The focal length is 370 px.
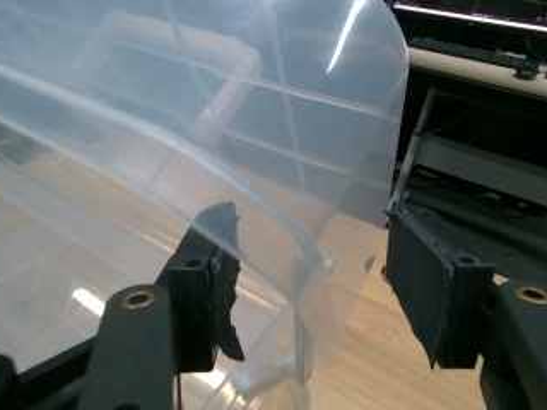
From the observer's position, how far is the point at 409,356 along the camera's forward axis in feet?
1.150

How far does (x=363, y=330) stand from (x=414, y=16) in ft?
4.866

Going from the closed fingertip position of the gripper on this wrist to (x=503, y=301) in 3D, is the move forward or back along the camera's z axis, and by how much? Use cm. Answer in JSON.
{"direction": "back", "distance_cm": 4.7}

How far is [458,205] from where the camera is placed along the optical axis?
1856 millimetres

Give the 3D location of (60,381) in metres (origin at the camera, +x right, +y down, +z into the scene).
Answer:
(-0.034, 0.028, 0.059)

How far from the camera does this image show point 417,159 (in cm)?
166.0

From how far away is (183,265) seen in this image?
0.075 m

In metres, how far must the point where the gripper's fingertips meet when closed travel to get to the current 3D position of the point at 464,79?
1.076

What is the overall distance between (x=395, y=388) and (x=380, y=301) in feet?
0.332

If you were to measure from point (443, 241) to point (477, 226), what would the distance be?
1884mm

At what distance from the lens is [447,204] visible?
1.855m

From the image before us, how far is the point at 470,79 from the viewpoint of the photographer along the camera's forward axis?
0.998 metres

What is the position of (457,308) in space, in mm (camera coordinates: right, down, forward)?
(37, 21, 73)

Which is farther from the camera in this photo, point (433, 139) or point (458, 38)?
point (433, 139)

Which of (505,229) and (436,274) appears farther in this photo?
(505,229)

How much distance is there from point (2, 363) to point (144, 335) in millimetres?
20

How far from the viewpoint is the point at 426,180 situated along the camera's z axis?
2.036 meters

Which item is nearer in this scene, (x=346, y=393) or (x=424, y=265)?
(x=424, y=265)

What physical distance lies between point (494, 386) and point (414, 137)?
1.677m

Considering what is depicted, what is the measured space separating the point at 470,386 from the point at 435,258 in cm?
33.0

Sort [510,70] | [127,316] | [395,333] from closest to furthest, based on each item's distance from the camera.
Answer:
[127,316]
[395,333]
[510,70]

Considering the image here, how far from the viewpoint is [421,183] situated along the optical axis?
2007 millimetres

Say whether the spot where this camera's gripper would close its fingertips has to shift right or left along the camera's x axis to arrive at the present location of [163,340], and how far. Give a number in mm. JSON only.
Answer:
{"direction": "left", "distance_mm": 29}

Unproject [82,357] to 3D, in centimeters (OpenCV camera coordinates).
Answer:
(-3.2, 2.5, 6.2)

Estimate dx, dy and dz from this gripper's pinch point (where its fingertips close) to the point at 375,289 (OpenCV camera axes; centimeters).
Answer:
(10.5, 8.8, 30.8)

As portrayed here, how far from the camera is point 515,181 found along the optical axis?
149.1 cm

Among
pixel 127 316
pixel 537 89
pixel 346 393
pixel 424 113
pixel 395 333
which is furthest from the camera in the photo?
pixel 424 113
